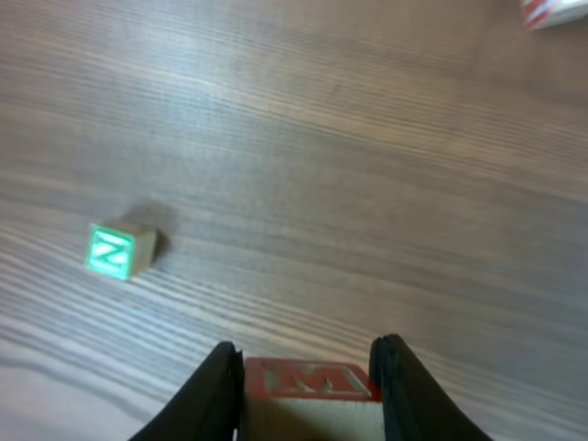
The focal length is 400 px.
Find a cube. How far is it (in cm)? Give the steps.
Location: (120, 246)
Edge pixels: (89, 244), (152, 256)
Apparent size = √((152 - 89)² + (256 - 244)²) = 64 px
Actual size ≈ 3.9 cm
Distance = focal length · actual size / apparent size = 400 · 3.9 / 64 = 24.4 cm
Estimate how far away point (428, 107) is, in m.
0.242
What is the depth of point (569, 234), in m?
0.244
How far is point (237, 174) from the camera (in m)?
0.262
